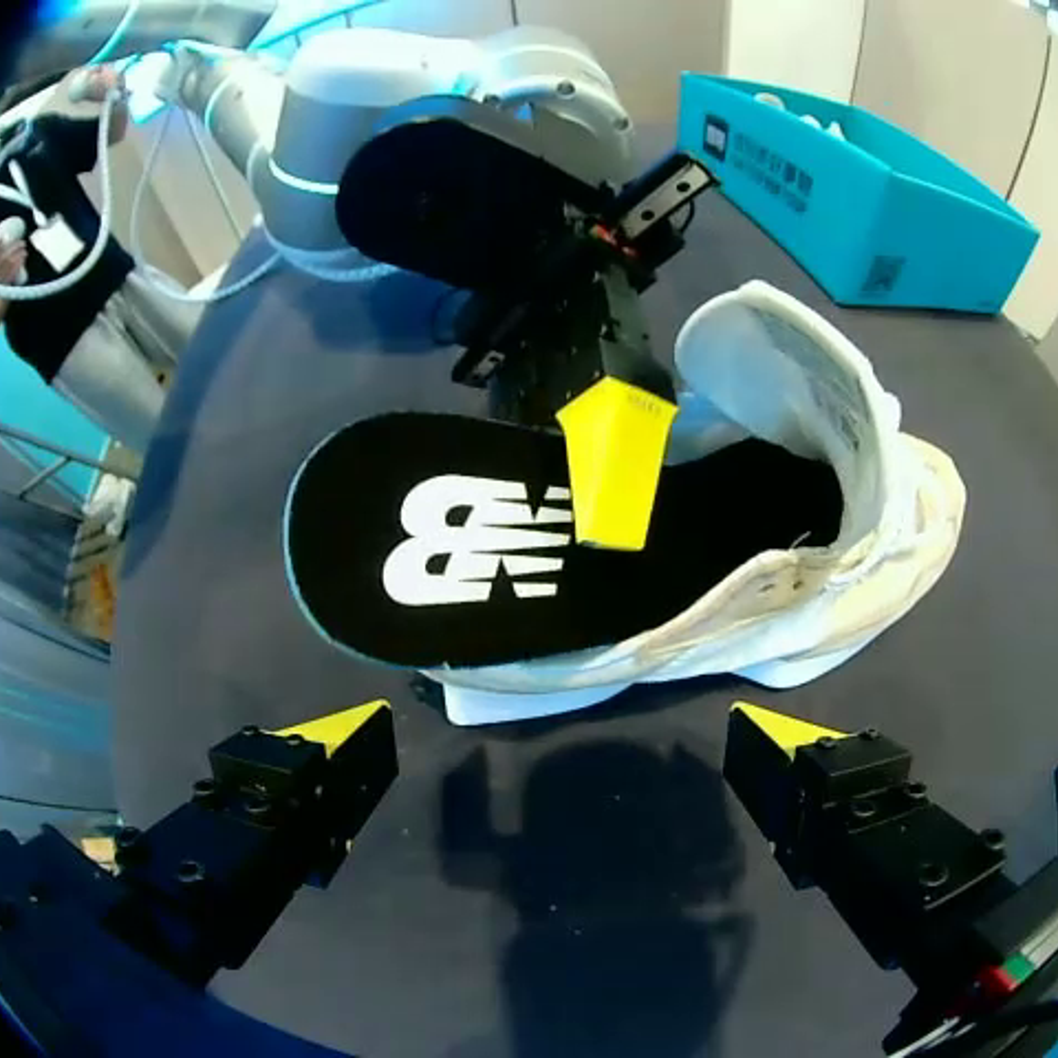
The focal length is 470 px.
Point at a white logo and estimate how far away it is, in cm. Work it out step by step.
Pixel: (499, 523)
Opposite edges: (478, 479), (478, 600)
Size in pixels = 600 − 479 = 121 px
Actual size ≈ 2.7 cm
Distance from the camera = focal length × actual size / size in pixels = 470 × 2.7 / 121 = 10.5 cm
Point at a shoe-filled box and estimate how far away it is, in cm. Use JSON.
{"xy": [887, 221], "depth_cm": 22.4}
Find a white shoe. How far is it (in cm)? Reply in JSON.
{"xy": [768, 616], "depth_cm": 12.4}
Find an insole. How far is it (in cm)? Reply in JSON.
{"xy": [430, 530], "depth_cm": 9.5}
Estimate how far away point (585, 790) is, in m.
0.187
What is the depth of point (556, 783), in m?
0.189
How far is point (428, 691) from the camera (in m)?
0.209
